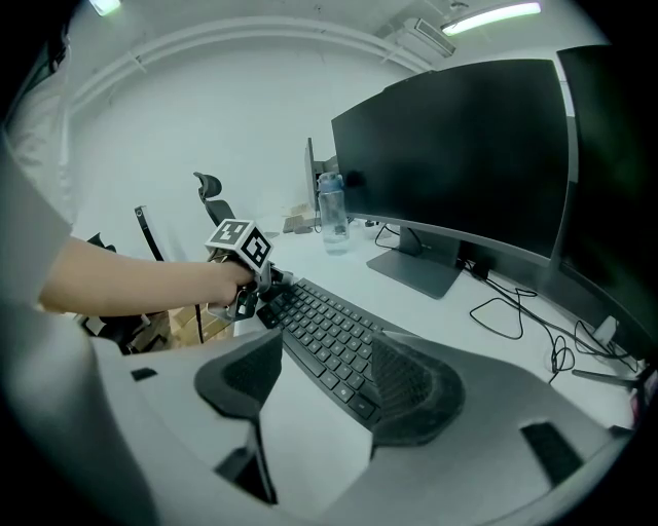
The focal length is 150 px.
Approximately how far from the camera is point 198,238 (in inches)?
53.76

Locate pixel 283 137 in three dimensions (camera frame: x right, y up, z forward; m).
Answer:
(-0.475, 1.268, 1.370)

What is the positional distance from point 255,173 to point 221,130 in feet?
1.91

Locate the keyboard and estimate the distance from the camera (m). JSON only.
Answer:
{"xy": [330, 334], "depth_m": 0.221}

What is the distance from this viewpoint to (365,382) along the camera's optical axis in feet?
0.50

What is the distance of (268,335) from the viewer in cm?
8.0

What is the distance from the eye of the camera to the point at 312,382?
17.1 centimetres

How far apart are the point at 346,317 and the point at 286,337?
4.05 inches

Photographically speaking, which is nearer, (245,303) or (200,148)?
(245,303)

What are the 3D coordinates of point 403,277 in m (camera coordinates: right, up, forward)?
(0.174, -0.048, 0.338)

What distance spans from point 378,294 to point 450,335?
6.12 inches

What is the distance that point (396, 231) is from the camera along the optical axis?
592 mm

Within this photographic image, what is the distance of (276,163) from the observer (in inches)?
56.91

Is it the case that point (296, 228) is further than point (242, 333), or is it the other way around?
point (296, 228)

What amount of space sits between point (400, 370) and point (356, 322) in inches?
6.99

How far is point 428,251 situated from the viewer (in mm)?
370

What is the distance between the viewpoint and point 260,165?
1.39 meters

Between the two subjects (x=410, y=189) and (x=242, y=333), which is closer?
(x=242, y=333)
